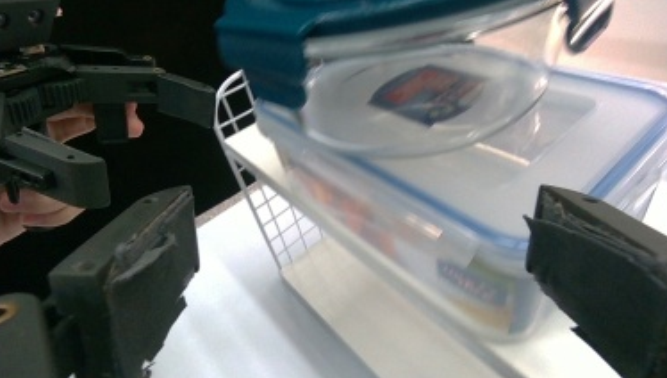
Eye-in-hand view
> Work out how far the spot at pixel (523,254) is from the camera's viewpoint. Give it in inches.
about 5 in
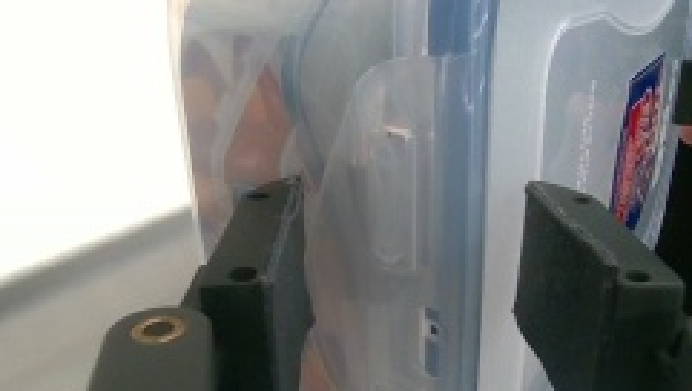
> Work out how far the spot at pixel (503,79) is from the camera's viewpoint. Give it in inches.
about 5 in
